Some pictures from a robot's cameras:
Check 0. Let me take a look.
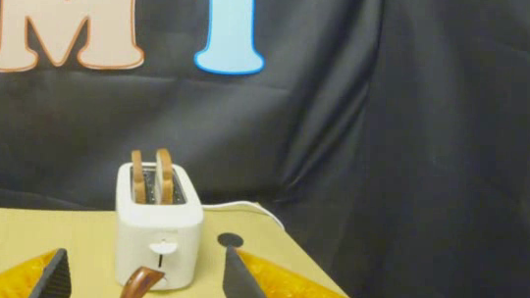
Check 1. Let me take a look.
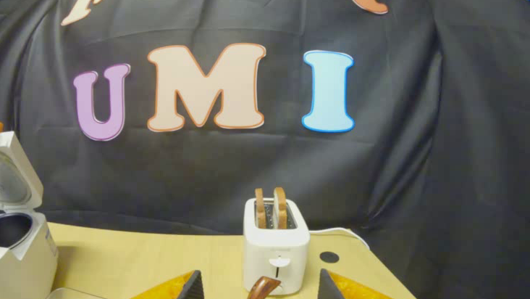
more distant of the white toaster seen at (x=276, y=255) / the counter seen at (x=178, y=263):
The counter
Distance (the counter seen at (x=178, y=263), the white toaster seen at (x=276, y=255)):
0.284 m
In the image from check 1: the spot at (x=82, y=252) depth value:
0.433 m
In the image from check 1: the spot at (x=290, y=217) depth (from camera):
0.489 m
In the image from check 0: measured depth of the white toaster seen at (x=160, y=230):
0.392 m
